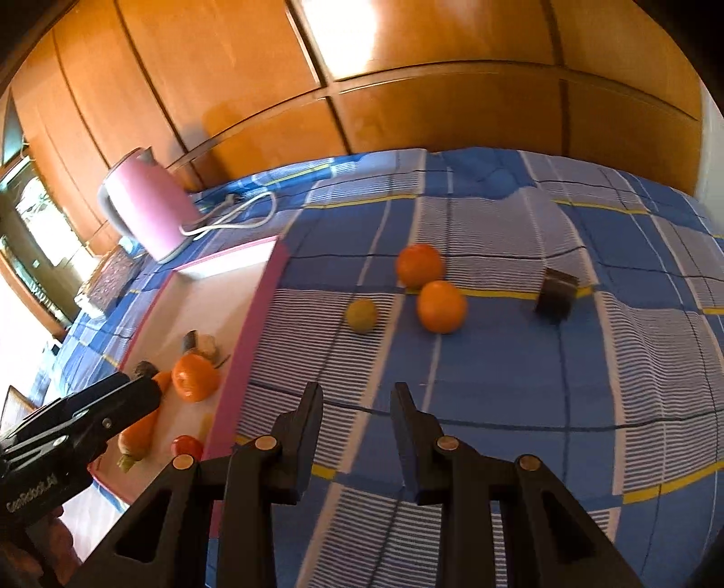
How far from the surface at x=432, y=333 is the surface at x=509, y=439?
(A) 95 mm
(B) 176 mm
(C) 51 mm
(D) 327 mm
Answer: A
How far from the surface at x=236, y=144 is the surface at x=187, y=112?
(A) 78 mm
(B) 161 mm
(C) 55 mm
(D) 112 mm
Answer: B
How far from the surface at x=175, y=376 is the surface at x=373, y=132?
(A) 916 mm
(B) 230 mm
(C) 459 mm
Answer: C
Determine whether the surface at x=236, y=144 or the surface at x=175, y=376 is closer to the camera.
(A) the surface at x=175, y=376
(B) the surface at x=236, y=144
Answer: A
